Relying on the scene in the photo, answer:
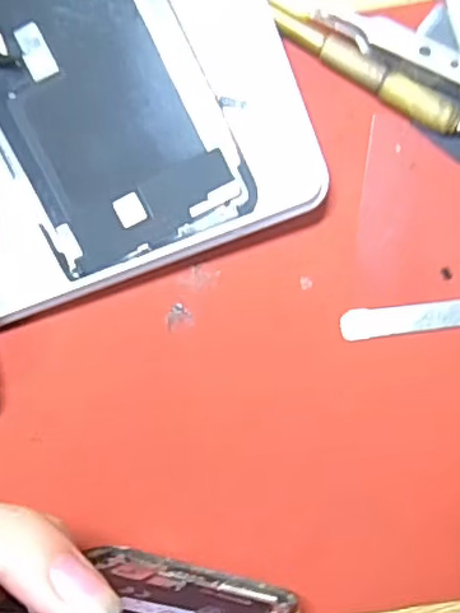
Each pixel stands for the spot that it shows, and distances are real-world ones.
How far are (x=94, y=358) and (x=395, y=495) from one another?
0.107 meters

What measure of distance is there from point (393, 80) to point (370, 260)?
0.057 meters

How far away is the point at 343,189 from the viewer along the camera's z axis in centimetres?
23.2

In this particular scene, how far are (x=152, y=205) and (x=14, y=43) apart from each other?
6.2 cm

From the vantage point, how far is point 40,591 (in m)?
0.151

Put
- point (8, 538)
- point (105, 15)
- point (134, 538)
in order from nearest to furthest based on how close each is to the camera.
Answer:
point (8, 538)
point (105, 15)
point (134, 538)

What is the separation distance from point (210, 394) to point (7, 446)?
6.9 centimetres

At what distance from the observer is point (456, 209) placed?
229 mm

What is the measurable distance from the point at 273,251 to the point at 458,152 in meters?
0.068

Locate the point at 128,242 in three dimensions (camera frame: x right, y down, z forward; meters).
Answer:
(-0.031, -0.020, 0.227)

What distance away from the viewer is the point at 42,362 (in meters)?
0.242

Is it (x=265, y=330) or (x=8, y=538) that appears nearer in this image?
(x=8, y=538)

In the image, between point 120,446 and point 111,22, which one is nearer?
point 111,22

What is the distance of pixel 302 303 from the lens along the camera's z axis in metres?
0.235

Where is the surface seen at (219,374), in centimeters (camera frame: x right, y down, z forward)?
(-0.3, 2.2, 23.9)

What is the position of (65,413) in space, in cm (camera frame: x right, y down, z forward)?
(-5.4, 3.5, 24.3)

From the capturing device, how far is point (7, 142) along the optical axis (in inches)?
9.05

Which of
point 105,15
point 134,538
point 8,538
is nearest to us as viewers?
point 8,538

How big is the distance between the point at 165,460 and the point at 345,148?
0.119 m

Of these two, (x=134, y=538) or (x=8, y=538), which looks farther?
(x=134, y=538)

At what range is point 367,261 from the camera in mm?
231

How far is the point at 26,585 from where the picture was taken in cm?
15.1

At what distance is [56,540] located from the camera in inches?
6.20
